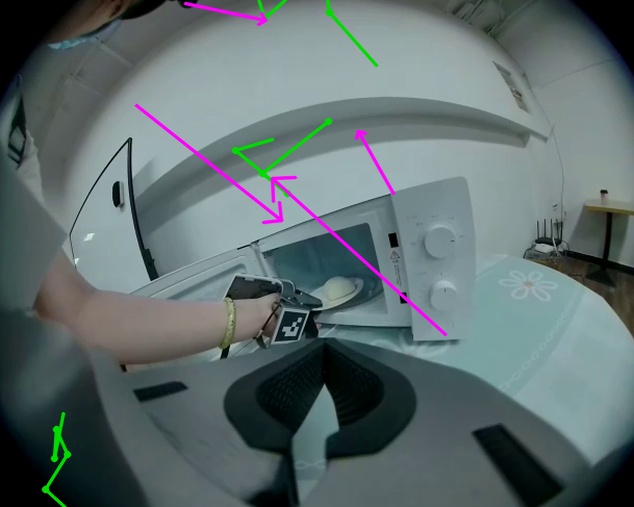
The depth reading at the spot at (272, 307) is two hundred thirty millimetres.
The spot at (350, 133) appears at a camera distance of seven hundred one millimetres.
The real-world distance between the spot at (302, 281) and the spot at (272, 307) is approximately three hundred sixteen millimetres.
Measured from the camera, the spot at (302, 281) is five hundred forty-six millimetres away.
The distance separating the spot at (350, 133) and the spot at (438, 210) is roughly seven hundred eighty-seven millimetres.
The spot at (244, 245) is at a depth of three hundred eighty-three millimetres.
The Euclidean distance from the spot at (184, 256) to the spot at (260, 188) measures five hundred ninety-six millimetres.
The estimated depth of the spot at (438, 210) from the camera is one hundred sixty-one millimetres.
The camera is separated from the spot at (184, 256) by seven hundred sixty-eight millimetres.
